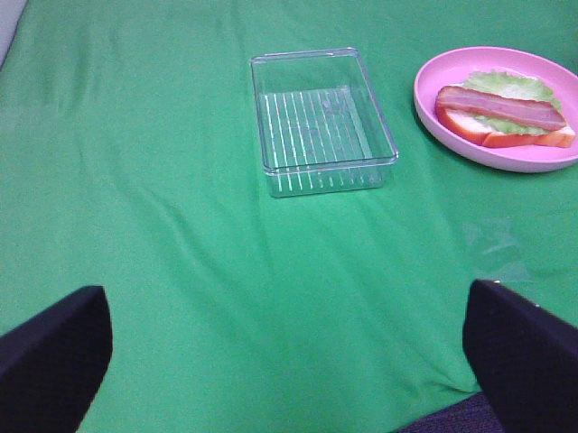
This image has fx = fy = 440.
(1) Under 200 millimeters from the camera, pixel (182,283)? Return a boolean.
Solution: false
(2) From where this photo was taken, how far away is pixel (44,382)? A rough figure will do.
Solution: ~90 millimeters
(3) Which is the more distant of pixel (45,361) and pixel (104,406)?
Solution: pixel (104,406)
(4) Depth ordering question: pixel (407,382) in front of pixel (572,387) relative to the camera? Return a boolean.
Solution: false
